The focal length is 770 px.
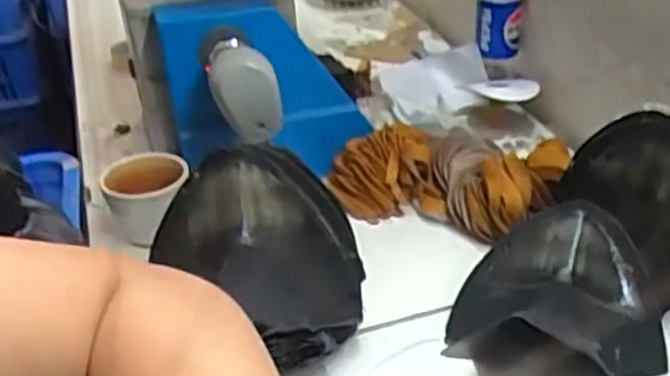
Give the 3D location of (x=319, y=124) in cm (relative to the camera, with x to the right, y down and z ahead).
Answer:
(-1.6, -6.8, 85.1)

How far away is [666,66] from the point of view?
0.740 m

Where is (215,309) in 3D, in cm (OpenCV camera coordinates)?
(-5.1, 5.2, 33.6)

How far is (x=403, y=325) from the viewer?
2.133 feet

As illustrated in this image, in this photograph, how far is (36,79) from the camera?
1.664 metres

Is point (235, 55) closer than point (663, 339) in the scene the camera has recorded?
No

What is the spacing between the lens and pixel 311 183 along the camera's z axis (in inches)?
24.25

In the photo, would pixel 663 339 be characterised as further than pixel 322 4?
No

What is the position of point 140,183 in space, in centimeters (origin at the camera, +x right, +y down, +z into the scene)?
(-18.9, -0.3, 78.4)

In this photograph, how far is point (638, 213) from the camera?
611 millimetres

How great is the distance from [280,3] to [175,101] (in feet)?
0.474

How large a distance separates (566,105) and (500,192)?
250 mm

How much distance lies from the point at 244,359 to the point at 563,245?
0.379 m

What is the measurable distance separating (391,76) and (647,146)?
1.631 feet

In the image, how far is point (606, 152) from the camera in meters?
0.640

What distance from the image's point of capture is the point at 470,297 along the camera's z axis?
2.121 feet

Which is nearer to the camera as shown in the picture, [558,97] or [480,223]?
[480,223]

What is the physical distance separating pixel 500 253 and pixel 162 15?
0.398 meters

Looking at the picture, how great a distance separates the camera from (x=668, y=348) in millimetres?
585

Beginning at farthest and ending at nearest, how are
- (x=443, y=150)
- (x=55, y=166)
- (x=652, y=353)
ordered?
(x=55, y=166)
(x=443, y=150)
(x=652, y=353)

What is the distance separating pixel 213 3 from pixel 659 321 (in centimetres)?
51.8

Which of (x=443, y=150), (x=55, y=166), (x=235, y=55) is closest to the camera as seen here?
(x=235, y=55)

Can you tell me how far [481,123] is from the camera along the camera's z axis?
0.963 m
